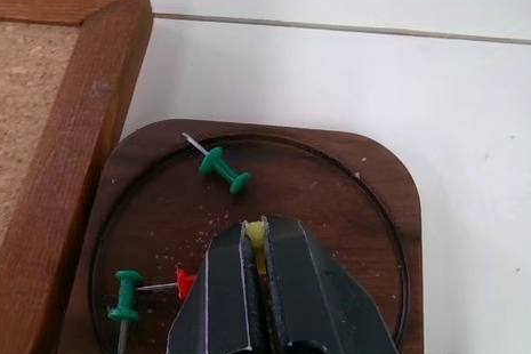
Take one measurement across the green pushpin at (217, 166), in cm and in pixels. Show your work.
Physical span ≈ 2.5 cm
Edge pixels: (182, 135), (242, 188)
Span in pixels = √((242 - 182)² + (188 - 135)²) = 80 px
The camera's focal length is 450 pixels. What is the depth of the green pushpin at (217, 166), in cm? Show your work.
Distance = focal length · physical span / span in pixels = 450 · 2.5 / 80 = 14.1 cm
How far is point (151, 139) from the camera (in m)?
0.136
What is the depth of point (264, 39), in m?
0.167
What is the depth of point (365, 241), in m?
0.127
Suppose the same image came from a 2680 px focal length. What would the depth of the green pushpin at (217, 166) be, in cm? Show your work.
Distance = focal length · physical span / span in pixels = 2680 · 2.5 / 80 = 83.8 cm
